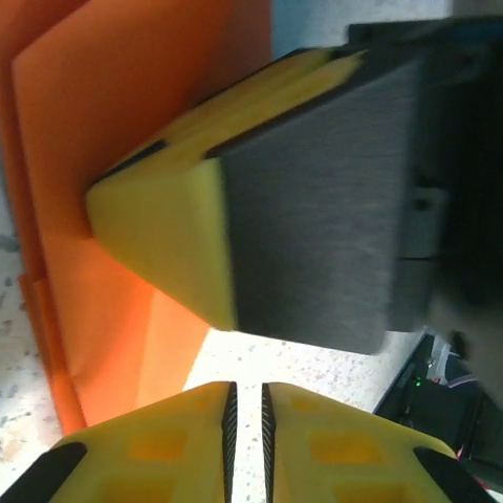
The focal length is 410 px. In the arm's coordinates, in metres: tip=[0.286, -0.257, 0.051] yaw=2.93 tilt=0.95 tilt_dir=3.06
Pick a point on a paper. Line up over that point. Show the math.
Paper: at (117, 136)
Spot straight below the gripper: (132, 341)
Offset right in the image ≈ 0.002 m
Offset up in the image ≈ 0.056 m
Image right, in the arm's axes = (cos(yaw), sin(yaw)) = (cos(2.93), sin(2.93)) = (-0.978, 0.210)
Image up, in the arm's axes = (-sin(yaw), cos(yaw)) = (-0.210, -0.978)
Move = offset right * image right + offset up * image up = 0.002 * (-0.978, 0.210) + 0.056 * (-0.210, -0.978) = (-0.014, -0.054) m
New position = tip + move = (0.286, -0.257) + (-0.014, -0.054) = (0.272, -0.311) m
Distance to move = sqrt((-0.014)^2 + (-0.054)^2) = 0.056 m
Already lined up (within 0.02 m)? 0.056 >= 0.02, so no
